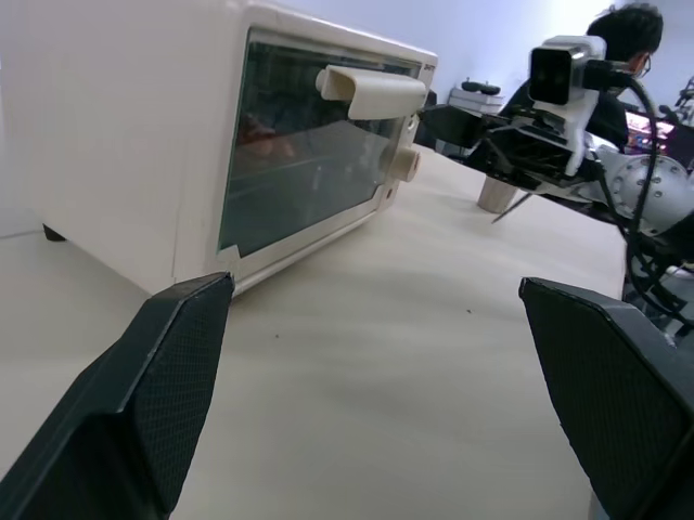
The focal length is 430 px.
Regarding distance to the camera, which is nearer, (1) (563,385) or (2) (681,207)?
(1) (563,385)

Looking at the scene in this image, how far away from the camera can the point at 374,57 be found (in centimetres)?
28.4

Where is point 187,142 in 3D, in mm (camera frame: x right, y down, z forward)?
(-73, -55, 195)

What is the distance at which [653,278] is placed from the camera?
0.374m

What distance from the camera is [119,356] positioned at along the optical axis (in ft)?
0.208

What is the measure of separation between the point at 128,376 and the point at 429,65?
14.18 inches

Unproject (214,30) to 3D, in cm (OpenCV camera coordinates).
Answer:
(-5.4, -9.4, 17.2)

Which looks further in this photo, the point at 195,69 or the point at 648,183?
the point at 648,183

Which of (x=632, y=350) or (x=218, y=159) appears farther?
(x=218, y=159)

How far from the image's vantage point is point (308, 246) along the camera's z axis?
344mm

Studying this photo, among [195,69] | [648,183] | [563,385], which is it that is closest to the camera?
[563,385]

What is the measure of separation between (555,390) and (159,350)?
0.074 metres

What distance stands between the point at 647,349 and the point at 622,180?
342 mm

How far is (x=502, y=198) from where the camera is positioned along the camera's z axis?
62.6 centimetres

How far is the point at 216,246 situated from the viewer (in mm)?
222

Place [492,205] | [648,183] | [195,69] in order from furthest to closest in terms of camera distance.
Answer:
1. [492,205]
2. [648,183]
3. [195,69]

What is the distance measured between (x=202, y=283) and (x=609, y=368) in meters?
0.076

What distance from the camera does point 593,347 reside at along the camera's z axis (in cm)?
7.4

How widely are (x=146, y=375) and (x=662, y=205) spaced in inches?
15.84

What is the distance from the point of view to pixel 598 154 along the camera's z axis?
0.346 meters

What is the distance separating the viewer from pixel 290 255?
31.7cm

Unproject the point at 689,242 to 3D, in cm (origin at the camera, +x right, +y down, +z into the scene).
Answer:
(27.9, -1.6, 34.3)

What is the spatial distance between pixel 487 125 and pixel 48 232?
1.125 feet
